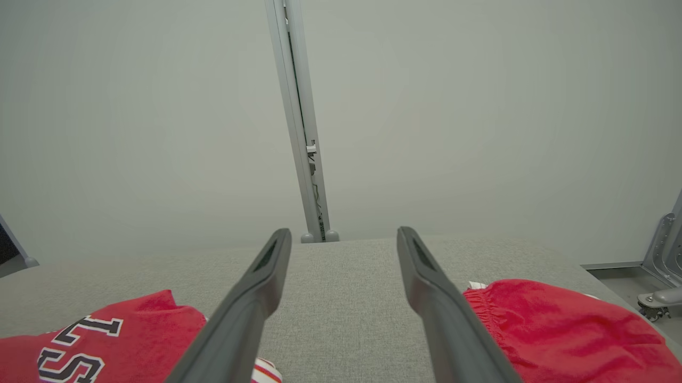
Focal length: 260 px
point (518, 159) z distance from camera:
658 mm.
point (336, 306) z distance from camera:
297 mm.
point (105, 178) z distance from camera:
704 mm.
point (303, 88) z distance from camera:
622 mm.
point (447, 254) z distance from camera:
383 mm.
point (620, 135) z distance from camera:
618 mm.
